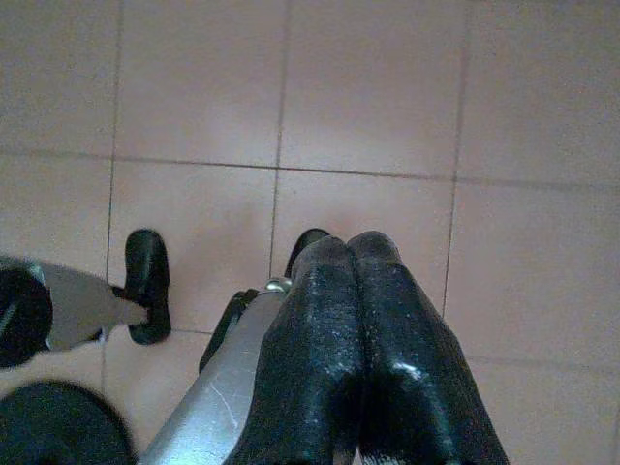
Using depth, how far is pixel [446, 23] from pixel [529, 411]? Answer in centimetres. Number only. 67.9
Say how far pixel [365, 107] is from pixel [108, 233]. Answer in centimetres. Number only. 50.5
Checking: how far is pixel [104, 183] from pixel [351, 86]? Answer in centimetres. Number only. 46.4
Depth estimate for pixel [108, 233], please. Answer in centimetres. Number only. 69.8
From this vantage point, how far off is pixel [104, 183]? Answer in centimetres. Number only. 69.2
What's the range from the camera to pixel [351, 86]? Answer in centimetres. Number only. 66.3
